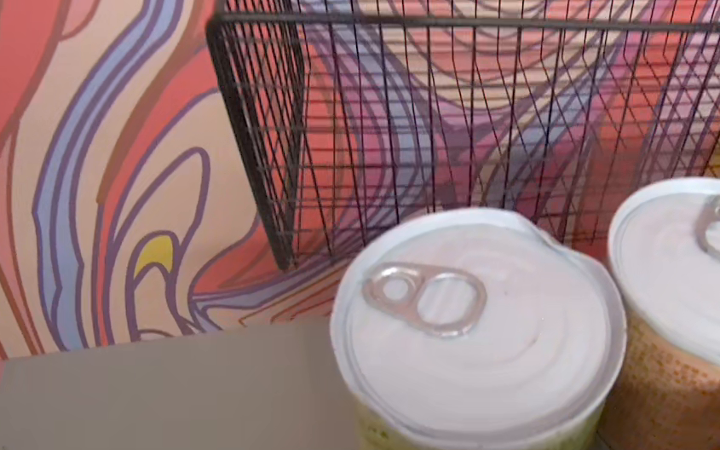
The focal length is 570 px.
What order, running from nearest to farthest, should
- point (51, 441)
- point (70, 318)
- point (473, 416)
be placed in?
point (473, 416) → point (51, 441) → point (70, 318)

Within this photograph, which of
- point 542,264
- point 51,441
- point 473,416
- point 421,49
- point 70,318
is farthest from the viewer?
point 70,318

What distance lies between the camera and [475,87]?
39.4 centimetres

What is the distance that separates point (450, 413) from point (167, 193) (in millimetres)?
353

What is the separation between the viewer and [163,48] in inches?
15.24

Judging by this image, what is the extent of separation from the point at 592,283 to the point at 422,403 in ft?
0.186

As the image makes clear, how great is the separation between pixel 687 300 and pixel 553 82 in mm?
278

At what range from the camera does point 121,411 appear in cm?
21.5

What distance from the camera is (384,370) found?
137 mm

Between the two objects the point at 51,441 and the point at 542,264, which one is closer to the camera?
the point at 542,264

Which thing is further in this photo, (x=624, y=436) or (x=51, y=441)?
(x=51, y=441)

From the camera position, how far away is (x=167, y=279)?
0.487m

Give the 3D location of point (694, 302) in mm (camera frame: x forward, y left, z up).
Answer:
(137, -90, -19)

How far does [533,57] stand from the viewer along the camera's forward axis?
379 mm

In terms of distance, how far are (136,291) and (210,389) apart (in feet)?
0.984

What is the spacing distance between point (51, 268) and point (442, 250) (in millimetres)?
394

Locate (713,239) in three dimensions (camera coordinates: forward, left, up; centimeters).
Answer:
(15.3, -10.6, -0.3)

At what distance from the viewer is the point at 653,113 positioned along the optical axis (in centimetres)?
39.8

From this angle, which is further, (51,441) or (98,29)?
(98,29)

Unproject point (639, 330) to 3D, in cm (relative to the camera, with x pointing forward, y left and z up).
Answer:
(13.9, -7.4, -2.6)

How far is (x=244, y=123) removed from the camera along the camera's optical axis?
0.188 meters

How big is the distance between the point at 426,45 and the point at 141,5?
0.156 meters

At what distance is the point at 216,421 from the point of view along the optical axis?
20.6 centimetres
